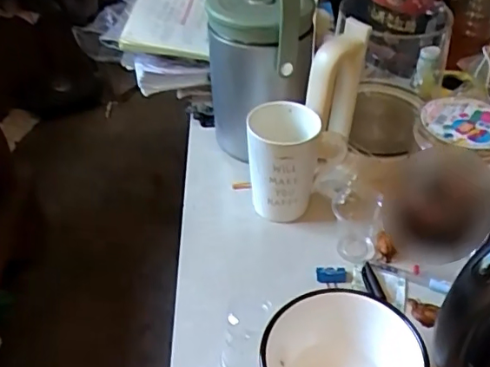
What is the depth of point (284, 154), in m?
0.616
